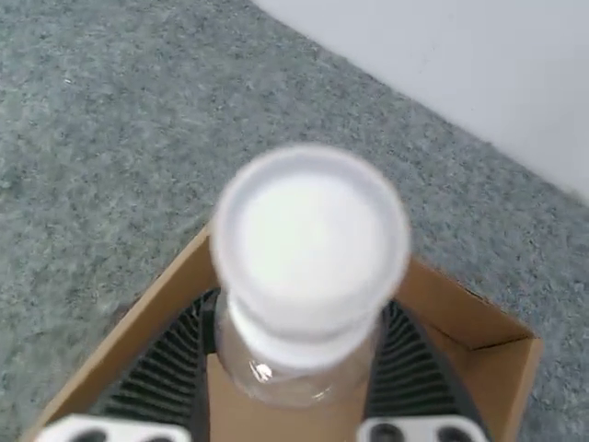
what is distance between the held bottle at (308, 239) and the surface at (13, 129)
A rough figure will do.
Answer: 26 cm
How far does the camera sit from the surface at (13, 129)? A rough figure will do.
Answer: 25 cm
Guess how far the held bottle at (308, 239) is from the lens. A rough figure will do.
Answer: 6 cm
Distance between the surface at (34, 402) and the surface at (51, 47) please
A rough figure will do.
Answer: 22 cm
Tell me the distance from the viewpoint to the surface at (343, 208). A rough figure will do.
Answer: 7 cm
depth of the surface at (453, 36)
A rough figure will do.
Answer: 27 cm
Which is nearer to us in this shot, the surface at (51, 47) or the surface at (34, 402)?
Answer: the surface at (34, 402)
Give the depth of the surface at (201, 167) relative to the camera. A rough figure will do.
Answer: 26 cm
